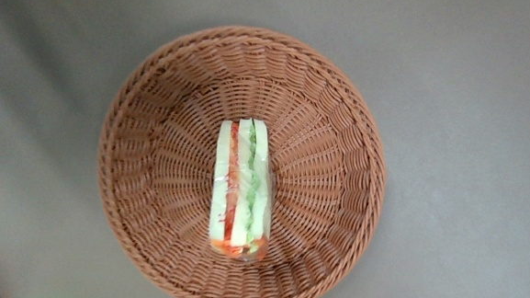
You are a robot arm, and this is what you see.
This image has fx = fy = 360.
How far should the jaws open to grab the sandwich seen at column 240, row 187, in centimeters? Somewhere near 5.0 centimeters.
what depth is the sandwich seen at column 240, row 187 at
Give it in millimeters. The camera is 307 millimeters from the sandwich seen at column 240, row 187.
